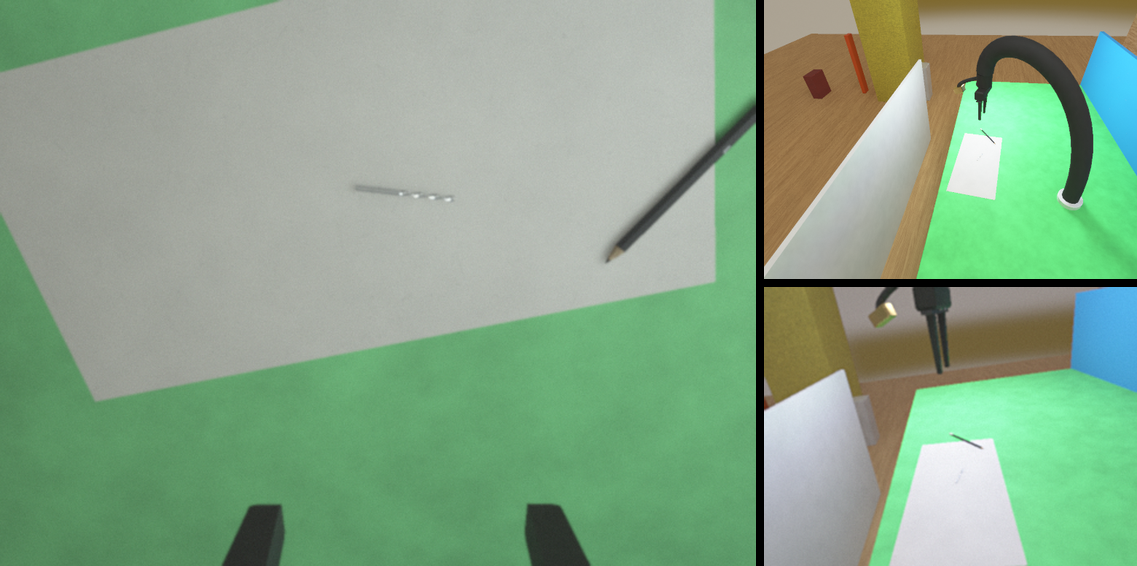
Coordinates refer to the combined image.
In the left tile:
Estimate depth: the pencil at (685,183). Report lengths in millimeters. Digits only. 332
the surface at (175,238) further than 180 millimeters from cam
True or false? true
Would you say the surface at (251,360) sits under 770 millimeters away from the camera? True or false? true
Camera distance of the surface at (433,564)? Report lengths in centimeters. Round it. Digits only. 46
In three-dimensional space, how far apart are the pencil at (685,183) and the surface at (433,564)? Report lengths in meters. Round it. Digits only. 0.32
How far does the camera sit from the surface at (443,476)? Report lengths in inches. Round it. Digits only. 17
